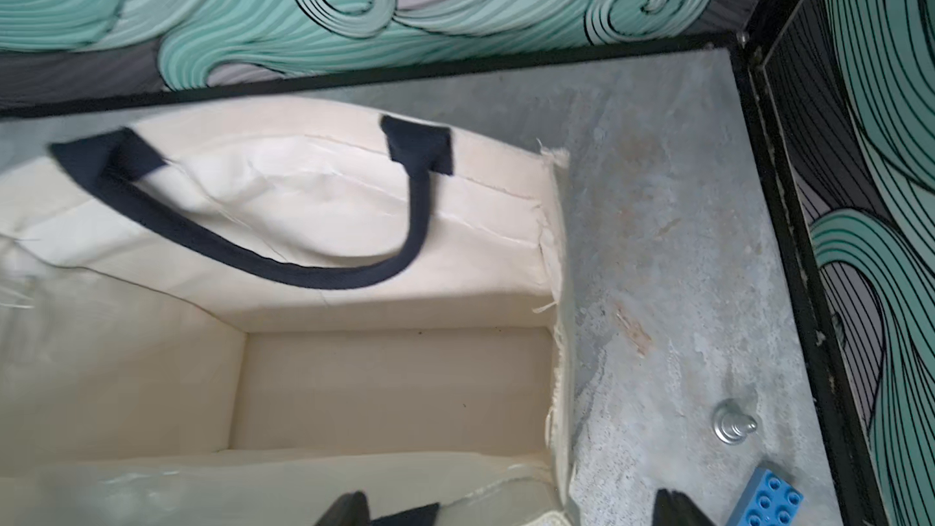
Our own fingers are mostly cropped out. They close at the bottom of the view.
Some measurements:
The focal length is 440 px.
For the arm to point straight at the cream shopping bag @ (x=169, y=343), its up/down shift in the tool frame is 114 mm down.
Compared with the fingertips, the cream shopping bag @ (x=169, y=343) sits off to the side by 267 mm left.
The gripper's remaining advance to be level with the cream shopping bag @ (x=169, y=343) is 219 mm.
